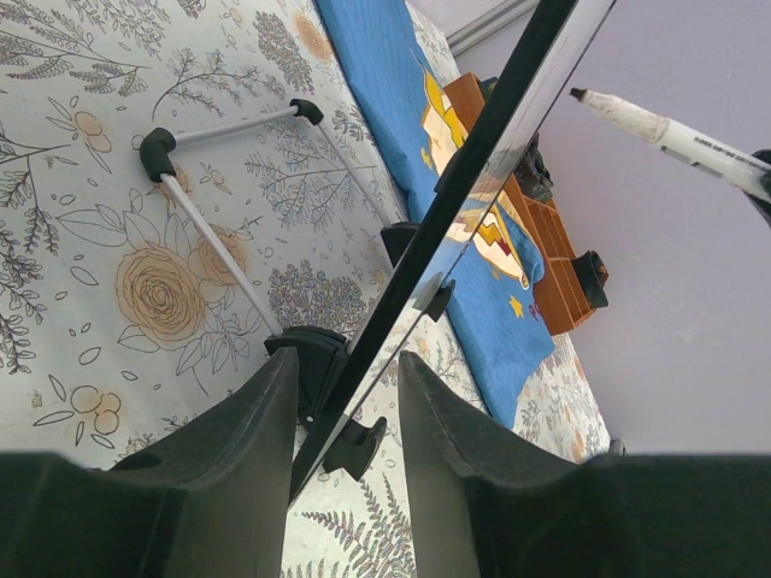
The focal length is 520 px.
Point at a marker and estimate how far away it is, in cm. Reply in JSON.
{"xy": [683, 143], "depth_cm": 16.9}
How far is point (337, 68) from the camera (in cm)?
42.6
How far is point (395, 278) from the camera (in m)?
0.123
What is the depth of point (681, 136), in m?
0.168
